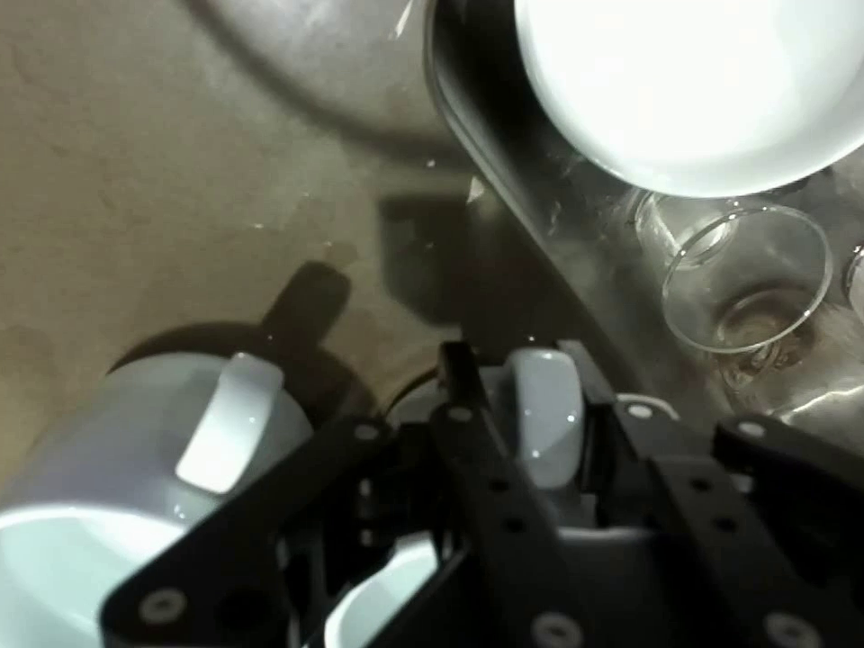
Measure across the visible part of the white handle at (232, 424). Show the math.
True span ≈ 1.5 cm
Edges: (204, 411), (261, 438)
Span in pixels = √((261 − 204)² + (438 − 411)²) = 63 px
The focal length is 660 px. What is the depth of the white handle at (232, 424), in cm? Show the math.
Depth = focal length × true span / span in pixels = 660 × 1.5 / 63 = 15.7 cm
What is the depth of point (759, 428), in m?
0.12
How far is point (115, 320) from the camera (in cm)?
20.2
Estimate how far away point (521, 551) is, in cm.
8.1
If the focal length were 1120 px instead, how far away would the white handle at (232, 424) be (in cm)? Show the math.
Depth = focal length × true span / span in pixels = 1120 × 1.5 / 63 = 26.7 cm
